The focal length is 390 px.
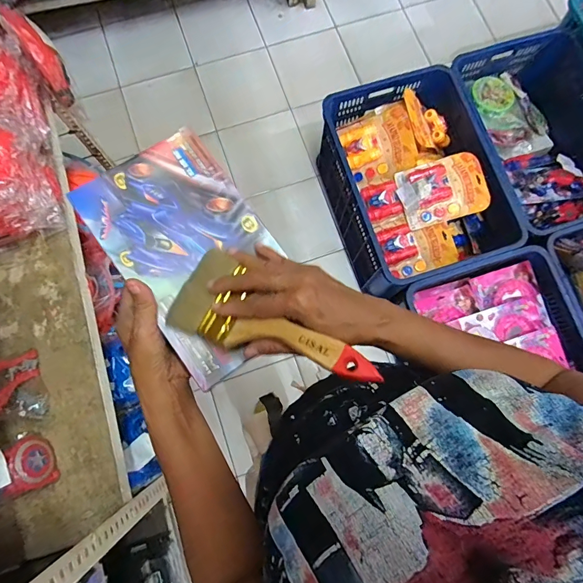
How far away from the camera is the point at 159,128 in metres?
1.460

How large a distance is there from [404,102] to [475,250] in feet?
1.644

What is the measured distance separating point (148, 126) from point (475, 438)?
1569 millimetres

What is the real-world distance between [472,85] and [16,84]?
4.205 feet

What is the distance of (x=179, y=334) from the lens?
36.0cm

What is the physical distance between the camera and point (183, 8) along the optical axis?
1.574 m

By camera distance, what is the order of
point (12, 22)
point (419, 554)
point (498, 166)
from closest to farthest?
point (419, 554) → point (12, 22) → point (498, 166)

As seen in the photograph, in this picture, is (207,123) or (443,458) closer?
(443,458)

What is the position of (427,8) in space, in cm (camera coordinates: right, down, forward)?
(56.2, -117.3, 161.3)

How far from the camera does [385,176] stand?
121.7 cm

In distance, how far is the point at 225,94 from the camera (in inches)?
59.27

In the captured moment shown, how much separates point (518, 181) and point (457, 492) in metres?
1.301

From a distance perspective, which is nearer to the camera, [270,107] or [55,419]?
[55,419]

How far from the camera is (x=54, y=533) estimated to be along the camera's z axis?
644 mm

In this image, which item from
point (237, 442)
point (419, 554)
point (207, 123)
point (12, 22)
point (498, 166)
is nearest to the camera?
point (419, 554)

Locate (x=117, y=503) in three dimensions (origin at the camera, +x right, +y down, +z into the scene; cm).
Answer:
(-29.2, 35.6, 65.3)

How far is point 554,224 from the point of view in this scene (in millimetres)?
1219

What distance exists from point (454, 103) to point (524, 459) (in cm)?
123.3

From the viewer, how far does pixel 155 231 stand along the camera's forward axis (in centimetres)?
38.0

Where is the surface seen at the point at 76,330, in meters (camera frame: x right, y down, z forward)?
(-0.389, 0.071, 0.705)

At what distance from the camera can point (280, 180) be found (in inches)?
56.90

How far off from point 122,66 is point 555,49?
5.072 ft

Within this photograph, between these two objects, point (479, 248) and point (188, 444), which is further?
point (479, 248)
